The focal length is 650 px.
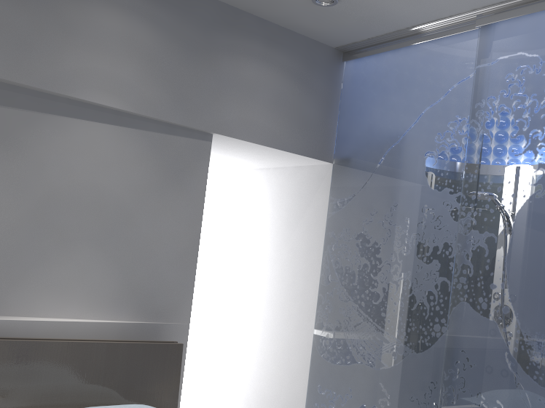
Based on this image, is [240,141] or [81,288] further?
[240,141]

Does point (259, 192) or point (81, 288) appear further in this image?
point (259, 192)

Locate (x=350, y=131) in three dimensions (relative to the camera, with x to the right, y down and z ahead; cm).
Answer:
(50, -47, 422)

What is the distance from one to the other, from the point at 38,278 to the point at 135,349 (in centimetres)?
60

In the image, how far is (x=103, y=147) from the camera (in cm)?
331

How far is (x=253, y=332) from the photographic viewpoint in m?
4.72

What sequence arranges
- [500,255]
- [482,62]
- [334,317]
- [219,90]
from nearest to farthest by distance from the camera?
[500,255]
[482,62]
[219,90]
[334,317]

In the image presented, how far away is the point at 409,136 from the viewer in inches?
151

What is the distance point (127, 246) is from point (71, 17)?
3.90 feet

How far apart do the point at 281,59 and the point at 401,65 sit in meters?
0.72

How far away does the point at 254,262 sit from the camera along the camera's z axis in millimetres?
4830

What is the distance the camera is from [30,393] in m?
2.84

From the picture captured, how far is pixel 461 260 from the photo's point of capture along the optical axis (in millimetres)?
3398

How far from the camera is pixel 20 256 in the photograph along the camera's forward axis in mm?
3044

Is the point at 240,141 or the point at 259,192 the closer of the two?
the point at 240,141

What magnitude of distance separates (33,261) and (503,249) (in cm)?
229

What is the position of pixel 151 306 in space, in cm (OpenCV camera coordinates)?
(-66, 56, 349)

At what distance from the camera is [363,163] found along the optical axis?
4.08 meters

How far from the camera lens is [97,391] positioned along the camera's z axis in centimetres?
305

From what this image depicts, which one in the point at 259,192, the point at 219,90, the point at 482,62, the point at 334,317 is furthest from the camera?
the point at 259,192

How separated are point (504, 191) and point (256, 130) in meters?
1.44

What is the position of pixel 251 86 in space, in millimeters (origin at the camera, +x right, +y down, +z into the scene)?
(-130, -700, 3873)

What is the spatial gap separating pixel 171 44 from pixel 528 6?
1.82m
